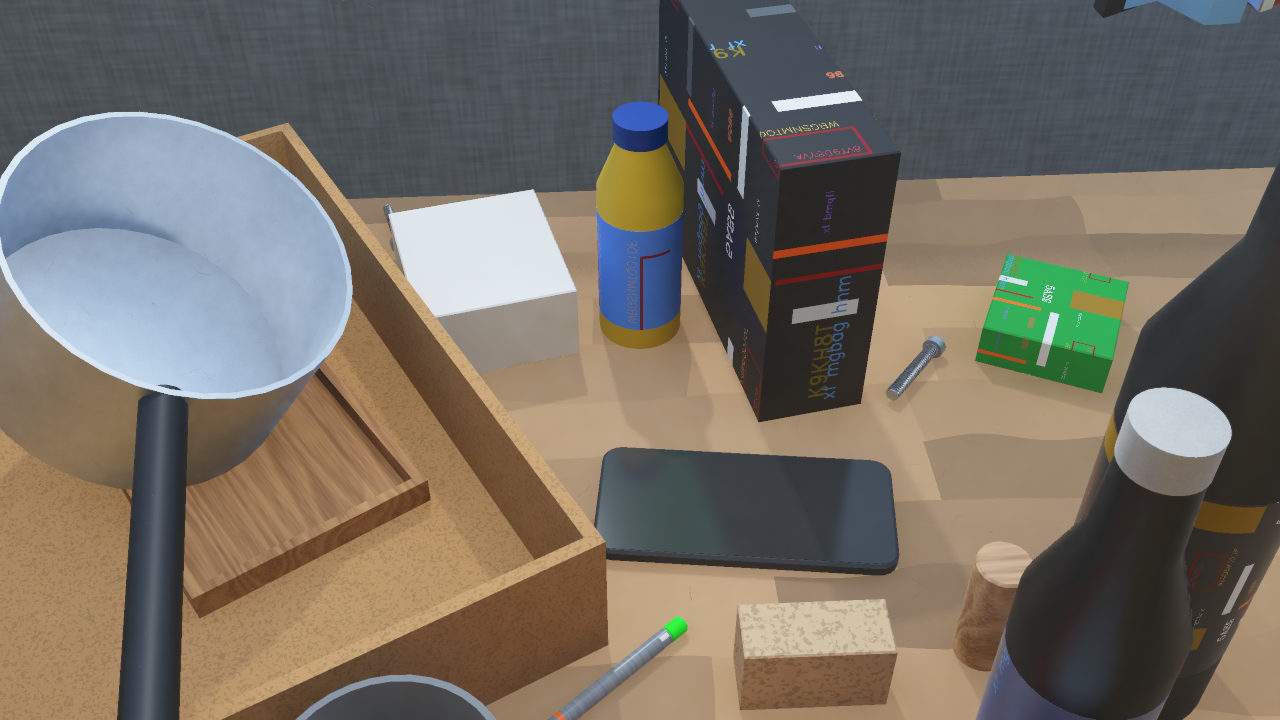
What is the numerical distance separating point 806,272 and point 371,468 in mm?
251

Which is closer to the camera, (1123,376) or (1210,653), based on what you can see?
(1210,653)

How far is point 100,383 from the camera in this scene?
1.860 feet

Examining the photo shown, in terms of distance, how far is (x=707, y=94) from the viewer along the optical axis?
0.705 meters

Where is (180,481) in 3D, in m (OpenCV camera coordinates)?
(-0.195, 0.052, 0.544)

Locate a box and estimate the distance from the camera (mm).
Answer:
[777,198], 615 mm

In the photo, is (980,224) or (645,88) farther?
(645,88)

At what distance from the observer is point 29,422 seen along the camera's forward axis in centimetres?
60.5

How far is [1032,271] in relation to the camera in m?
0.774

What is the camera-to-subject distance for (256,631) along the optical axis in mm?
606

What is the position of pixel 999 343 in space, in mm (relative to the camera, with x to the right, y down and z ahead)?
(207, -10, 738)

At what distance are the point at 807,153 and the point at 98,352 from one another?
1.241 ft

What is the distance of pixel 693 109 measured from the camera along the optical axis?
739mm

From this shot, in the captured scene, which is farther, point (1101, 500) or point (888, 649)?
point (888, 649)

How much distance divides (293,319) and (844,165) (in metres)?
0.316

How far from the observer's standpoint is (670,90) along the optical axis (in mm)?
785

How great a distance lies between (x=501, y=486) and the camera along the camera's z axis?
64.5cm

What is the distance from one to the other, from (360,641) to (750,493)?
0.230 metres

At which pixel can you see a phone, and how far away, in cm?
(747,511), 65.6 cm
